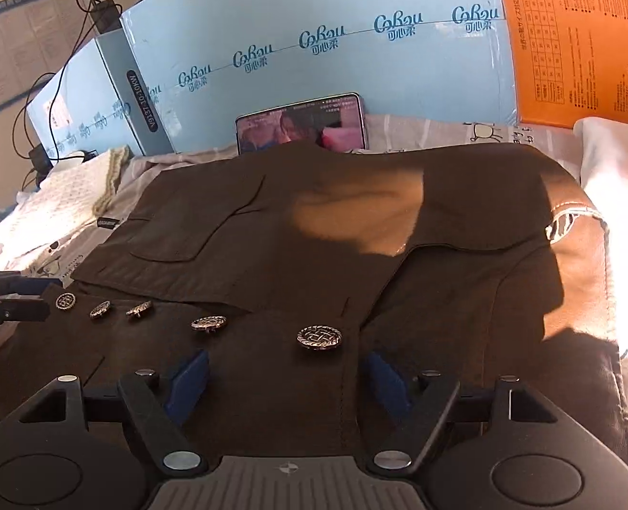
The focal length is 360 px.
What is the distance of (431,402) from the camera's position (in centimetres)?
7.7

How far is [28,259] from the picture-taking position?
1.421ft

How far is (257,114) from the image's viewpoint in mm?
425

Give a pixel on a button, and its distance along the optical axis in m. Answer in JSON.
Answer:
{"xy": [319, 337], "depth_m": 0.166}

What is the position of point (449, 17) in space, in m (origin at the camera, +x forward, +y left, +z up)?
(0.304, -0.151, 0.256)

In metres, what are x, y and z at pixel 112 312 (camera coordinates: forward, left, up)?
(0.241, 0.154, -0.043)

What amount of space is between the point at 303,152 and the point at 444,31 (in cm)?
21.3

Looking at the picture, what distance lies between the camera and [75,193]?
509 millimetres

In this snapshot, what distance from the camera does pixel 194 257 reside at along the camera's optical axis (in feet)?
0.878

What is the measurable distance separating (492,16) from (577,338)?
0.344 metres

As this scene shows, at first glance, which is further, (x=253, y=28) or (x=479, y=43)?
(x=253, y=28)

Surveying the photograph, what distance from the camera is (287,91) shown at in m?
0.403

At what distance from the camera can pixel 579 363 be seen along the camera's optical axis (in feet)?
0.401

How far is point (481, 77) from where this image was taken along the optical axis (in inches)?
13.22

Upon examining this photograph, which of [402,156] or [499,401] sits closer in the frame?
[499,401]

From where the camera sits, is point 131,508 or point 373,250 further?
point 373,250

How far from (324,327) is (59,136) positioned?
823 mm
